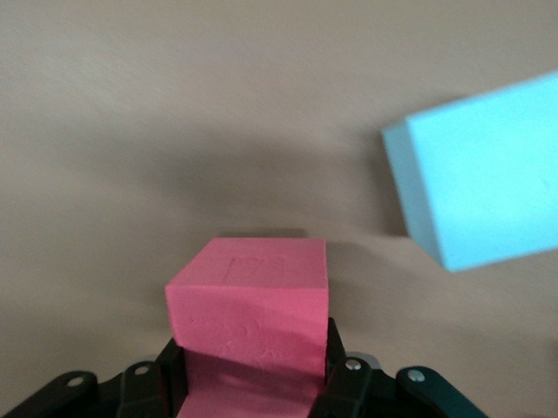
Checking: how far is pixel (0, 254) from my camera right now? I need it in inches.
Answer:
9.0 in
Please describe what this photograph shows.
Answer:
A pink block is positioned between the black fingers of a gripper, with a light blue block to the upper right, against a plain greyish-beige surface.
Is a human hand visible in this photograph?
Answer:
No, there is no human hand visible.
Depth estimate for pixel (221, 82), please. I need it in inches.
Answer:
7.5 in
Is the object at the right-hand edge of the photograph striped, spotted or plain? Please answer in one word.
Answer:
Plain
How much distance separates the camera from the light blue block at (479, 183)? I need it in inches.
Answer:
4.9 in
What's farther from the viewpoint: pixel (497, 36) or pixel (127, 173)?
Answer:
pixel (127, 173)
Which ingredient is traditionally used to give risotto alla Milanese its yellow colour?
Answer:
Saffron
